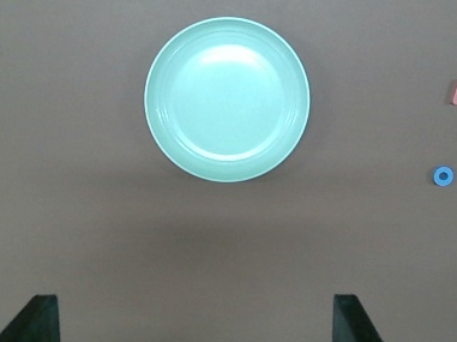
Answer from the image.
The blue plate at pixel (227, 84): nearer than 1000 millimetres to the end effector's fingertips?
Yes.
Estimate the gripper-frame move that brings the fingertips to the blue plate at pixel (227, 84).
Right 10 millimetres / up 80 millimetres / forward 417 millimetres.
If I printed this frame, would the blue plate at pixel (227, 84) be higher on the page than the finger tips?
Yes.
